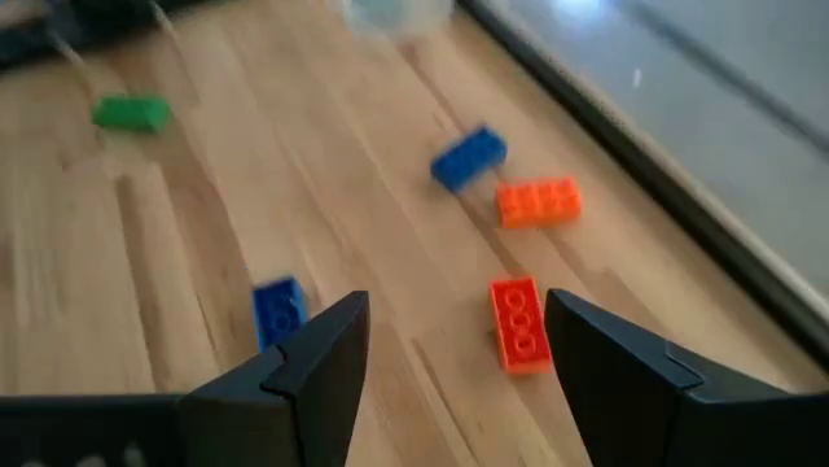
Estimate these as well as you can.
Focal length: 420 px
<question>Tell me how to nudge the arm so it's aiming right at the red block at column 518, row 326. Round it.</question>
<answer>Right by 6cm, down by 11cm</answer>
<question>What forward distance along the gripper's axis separates the fingertips from the red block at column 518, row 326? Round it.</question>
<answer>16cm</answer>
